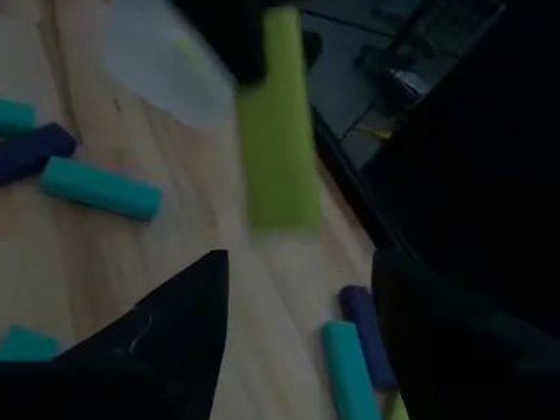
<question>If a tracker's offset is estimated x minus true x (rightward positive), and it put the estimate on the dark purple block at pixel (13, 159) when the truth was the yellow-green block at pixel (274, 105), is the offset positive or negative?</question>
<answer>Negative</answer>
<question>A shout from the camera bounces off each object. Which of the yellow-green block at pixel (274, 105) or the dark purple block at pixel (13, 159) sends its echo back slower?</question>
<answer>The dark purple block</answer>
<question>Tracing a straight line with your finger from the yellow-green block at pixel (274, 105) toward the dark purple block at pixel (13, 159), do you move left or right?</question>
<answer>Left</answer>
